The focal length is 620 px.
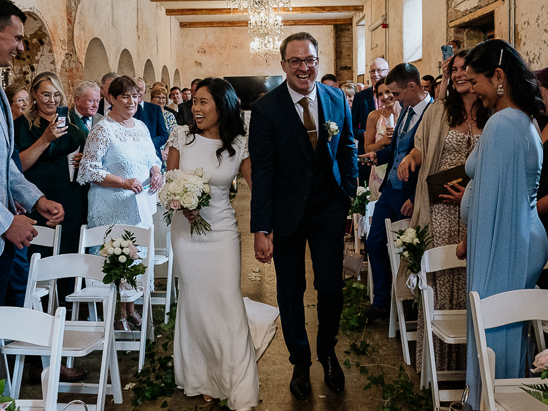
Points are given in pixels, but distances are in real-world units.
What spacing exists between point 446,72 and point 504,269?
206 centimetres

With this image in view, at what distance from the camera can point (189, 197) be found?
3114mm

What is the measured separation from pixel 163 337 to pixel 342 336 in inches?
50.5

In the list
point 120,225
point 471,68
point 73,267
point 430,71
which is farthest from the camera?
point 430,71

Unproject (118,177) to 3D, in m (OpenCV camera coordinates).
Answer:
(-1.11, -0.21, 4.47)

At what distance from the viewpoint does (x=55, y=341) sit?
229 cm

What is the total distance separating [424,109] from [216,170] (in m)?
1.82

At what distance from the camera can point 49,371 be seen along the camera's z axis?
2.18 metres

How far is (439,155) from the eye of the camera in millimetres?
3730

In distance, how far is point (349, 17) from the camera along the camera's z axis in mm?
18896

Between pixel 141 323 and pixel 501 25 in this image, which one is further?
pixel 501 25

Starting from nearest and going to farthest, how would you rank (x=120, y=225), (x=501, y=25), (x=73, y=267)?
(x=73, y=267)
(x=120, y=225)
(x=501, y=25)

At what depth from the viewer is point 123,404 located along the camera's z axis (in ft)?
11.6

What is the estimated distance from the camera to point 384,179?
5.15 metres

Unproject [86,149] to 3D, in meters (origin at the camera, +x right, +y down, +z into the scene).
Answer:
(-1.35, -0.42, 4.49)

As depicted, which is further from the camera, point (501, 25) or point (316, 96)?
point (501, 25)

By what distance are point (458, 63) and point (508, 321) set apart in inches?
66.0

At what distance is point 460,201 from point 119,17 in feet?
32.8

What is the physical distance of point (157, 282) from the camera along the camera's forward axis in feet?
19.8

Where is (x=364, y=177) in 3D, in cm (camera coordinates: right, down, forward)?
(114, -37, 773)

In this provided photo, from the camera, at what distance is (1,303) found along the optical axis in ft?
11.0

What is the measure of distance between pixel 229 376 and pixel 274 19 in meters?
8.43

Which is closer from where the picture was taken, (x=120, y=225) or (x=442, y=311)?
(x=442, y=311)
